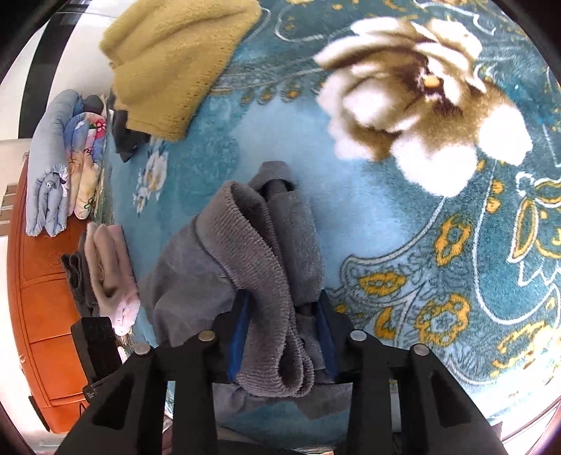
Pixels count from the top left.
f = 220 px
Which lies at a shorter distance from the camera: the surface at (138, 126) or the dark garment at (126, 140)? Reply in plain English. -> Of the two, the surface at (138, 126) and the dark garment at (126, 140), the one nearest the camera is the surface at (138, 126).
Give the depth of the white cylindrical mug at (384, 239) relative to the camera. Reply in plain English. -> I can't see the white cylindrical mug here.
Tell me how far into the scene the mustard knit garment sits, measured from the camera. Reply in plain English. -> The range from the camera to the mustard knit garment is 161mm.
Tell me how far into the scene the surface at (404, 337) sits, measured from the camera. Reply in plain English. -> The distance from the camera to the surface at (404, 337) comes out to 110mm.
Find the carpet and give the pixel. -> (386, 228)
